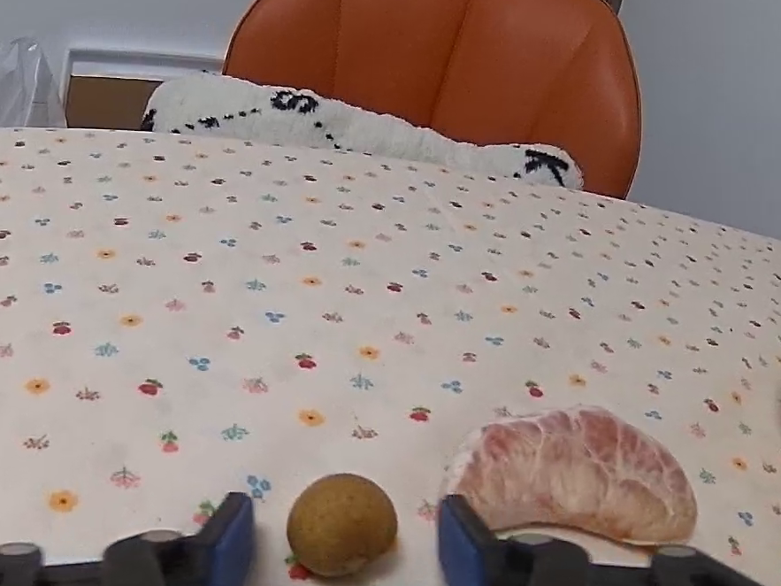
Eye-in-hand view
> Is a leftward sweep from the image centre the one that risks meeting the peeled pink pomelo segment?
no
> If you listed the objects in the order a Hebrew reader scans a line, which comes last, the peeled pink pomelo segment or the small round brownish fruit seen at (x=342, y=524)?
the small round brownish fruit
